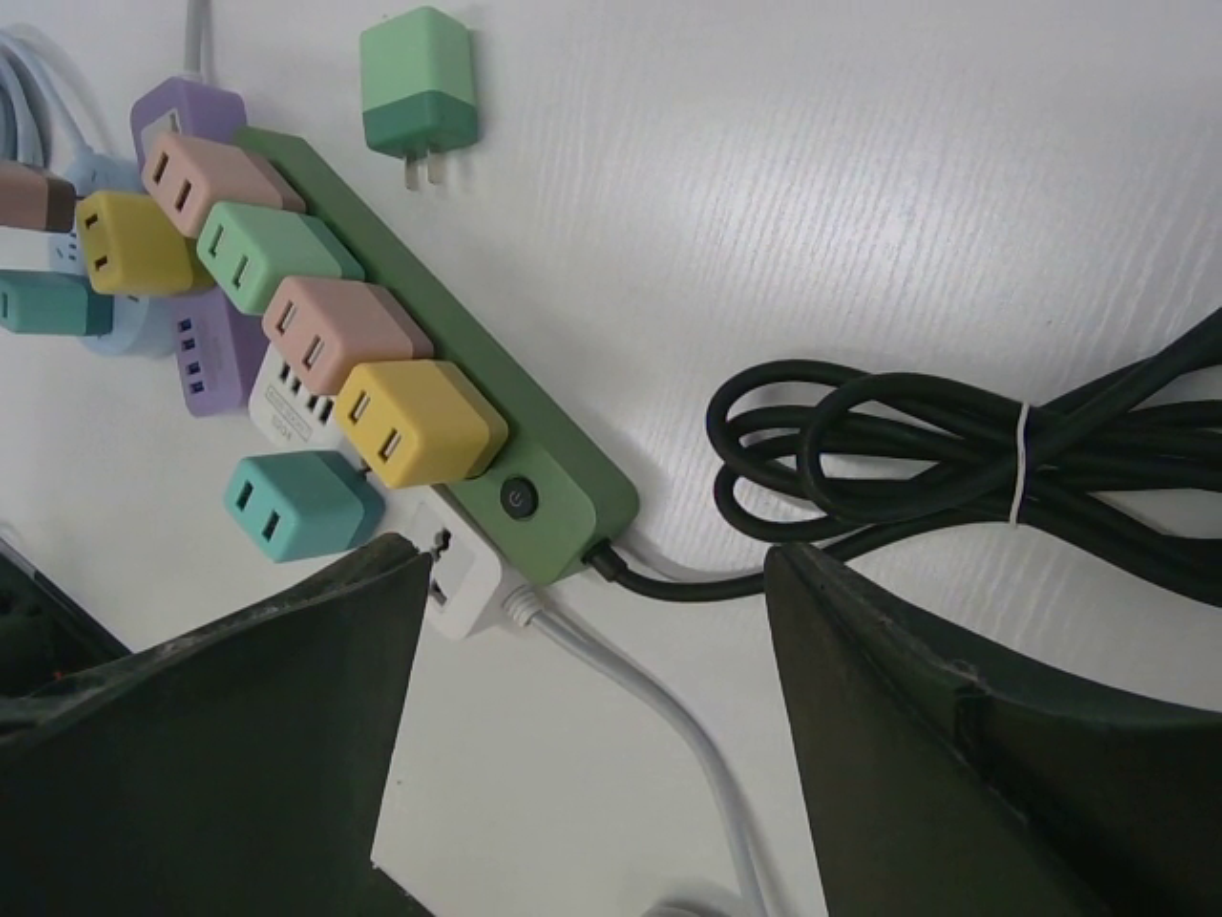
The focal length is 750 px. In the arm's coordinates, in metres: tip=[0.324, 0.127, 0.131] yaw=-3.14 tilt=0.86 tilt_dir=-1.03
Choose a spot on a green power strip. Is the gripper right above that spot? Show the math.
Green power strip: pixel (554, 495)
Where the gripper would land: (754, 473)
Gap right in the picture ≈ -0.074 m
Gap up in the picture ≈ -0.015 m
Picture right, in the arm's axes = (cos(yaw), sin(yaw)) = (cos(-3.14), sin(-3.14)) = (-1.000, -0.002)
Picture up, in the arm's axes = (-sin(yaw), cos(yaw)) = (0.002, -1.000)
Move = gap right × picture right + gap up × picture up = -0.074 × (-1.000, -0.002) + (-0.015) × (0.002, -1.000) = (0.074, 0.015) m
Target = tip + move = (0.324, 0.127) + (0.074, 0.015) = (0.398, 0.142) m
Distance to move = √(0.074² + 0.015²) = 0.076 m
Lined up (within 0.02 m)? 0.076 ≥ 0.02, so no
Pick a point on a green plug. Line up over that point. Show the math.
Green plug: pixel (417, 77)
Where the gripper would land: (754, 473)
Gap right in the picture ≈ -0.137 m
Gap up in the picture ≈ 0.136 m
Picture right, in the arm's axes = (cos(yaw), sin(yaw)) = (cos(-3.14), sin(-3.14)) = (-1.000, -0.002)
Picture up, in the arm's axes = (-sin(yaw), cos(yaw)) = (0.002, -1.000)
Move = gap right × picture right + gap up × picture up = -0.137 × (-1.000, -0.002) + 0.136 × (0.002, -1.000) = (0.137, -0.136) m
Target = tip + move = (0.324, 0.127) + (0.137, -0.136) = (0.461, -0.009) m
Distance to move = √(0.137² + (-0.136)²) = 0.193 m
Lined up to begin with (within 0.02 m)? 0.193 ≥ 0.02, so no
